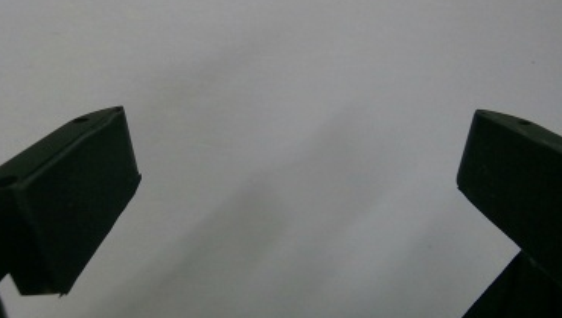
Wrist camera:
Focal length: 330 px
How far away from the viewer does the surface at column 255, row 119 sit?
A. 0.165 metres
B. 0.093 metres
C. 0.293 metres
A
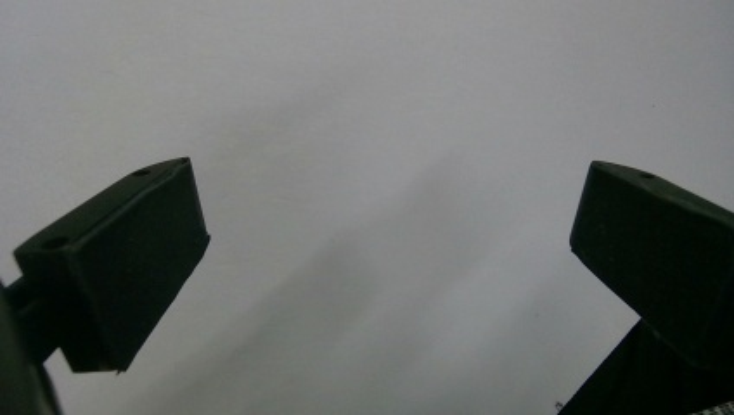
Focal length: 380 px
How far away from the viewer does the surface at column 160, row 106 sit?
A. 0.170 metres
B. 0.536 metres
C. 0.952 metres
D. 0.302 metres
A
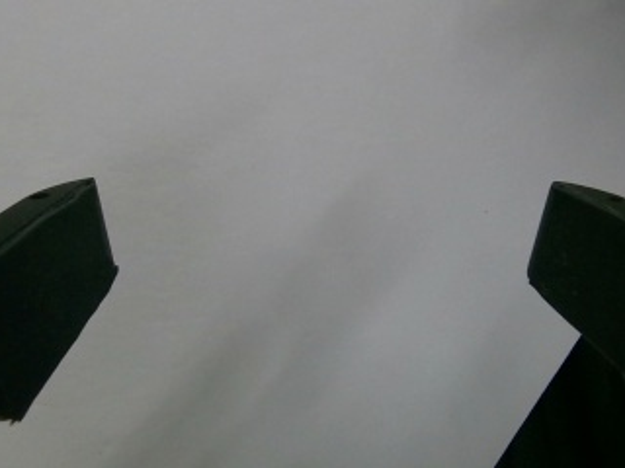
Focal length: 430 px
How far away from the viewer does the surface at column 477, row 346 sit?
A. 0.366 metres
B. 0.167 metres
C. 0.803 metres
B
